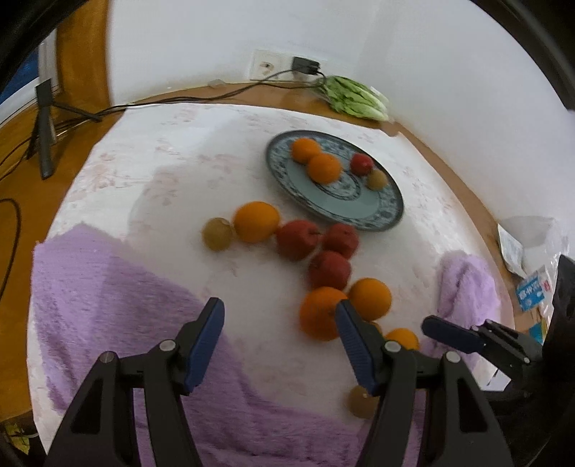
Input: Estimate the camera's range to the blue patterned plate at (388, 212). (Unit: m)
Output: 0.230
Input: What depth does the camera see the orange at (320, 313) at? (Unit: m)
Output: 0.127
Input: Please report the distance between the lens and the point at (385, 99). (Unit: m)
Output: 0.468
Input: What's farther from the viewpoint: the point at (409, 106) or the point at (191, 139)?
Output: point at (409, 106)
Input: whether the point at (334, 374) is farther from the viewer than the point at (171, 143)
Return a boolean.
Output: false
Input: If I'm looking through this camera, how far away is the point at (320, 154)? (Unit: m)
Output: 0.217
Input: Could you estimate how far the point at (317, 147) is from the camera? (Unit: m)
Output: 0.229
